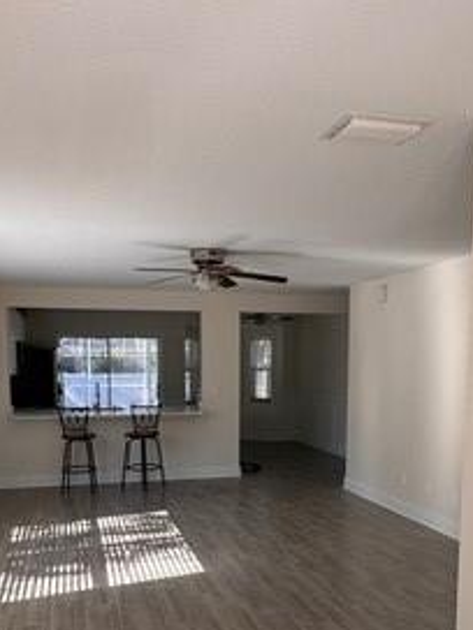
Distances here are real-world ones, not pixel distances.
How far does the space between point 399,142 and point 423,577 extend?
3078 millimetres

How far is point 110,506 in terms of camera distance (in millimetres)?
6373

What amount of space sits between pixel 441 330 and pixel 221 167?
11.2 feet

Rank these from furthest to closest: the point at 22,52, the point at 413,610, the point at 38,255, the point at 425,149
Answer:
1. the point at 38,255
2. the point at 413,610
3. the point at 425,149
4. the point at 22,52

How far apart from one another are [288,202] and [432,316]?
280 cm

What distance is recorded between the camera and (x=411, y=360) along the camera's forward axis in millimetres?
6143

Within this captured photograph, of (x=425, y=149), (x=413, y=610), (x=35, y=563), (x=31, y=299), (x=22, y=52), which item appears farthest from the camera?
(x=31, y=299)

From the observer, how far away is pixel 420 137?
265cm

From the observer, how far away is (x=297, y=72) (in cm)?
208

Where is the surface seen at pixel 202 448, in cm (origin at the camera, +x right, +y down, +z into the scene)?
(-45, 182, 794)

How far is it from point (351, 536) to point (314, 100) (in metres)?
4.11

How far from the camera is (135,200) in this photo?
3.54 metres

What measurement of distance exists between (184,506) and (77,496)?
53.0 inches

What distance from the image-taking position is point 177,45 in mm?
1901

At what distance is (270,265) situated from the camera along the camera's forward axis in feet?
19.4

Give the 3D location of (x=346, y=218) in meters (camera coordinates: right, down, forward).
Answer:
(0.67, -0.54, 3.95)

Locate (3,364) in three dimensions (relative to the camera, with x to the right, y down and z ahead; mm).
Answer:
(-2801, 655, 7307)

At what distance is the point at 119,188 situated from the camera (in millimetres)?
3308

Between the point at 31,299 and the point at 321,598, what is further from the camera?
the point at 31,299

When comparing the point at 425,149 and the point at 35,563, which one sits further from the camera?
the point at 35,563

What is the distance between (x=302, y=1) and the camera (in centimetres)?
170

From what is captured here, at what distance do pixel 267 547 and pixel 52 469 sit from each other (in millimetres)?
3593

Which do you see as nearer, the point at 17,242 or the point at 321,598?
the point at 321,598
